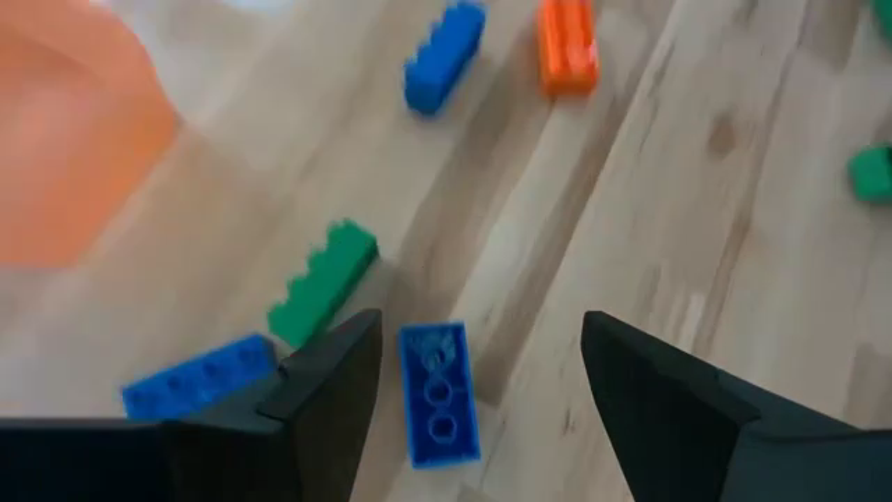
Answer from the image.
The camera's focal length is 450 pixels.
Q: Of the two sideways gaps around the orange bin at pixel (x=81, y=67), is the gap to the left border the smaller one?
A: Yes
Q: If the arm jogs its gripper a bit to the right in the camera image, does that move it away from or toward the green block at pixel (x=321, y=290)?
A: Away from
